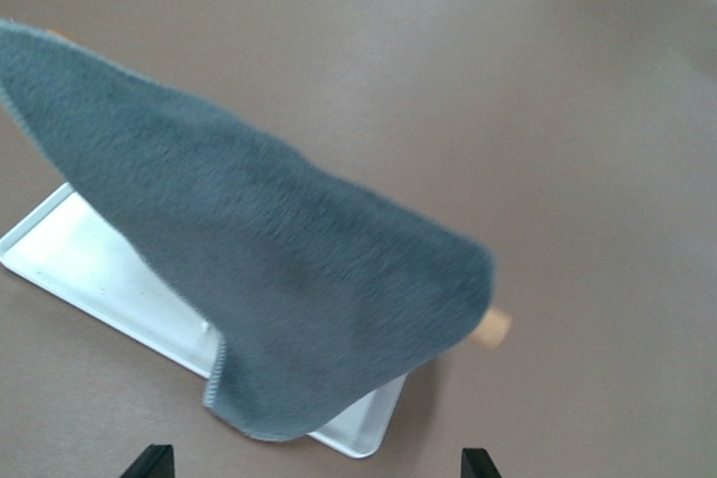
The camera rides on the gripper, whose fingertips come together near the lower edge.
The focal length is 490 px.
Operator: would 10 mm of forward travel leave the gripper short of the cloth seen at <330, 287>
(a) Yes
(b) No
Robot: (a) Yes
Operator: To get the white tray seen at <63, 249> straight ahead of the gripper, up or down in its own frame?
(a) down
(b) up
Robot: (b) up
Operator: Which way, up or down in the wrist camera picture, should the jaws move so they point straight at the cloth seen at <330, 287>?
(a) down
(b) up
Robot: (b) up
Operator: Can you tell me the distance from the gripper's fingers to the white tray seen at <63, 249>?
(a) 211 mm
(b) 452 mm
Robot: (a) 211 mm
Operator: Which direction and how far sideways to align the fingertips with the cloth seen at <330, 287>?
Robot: 3 mm right
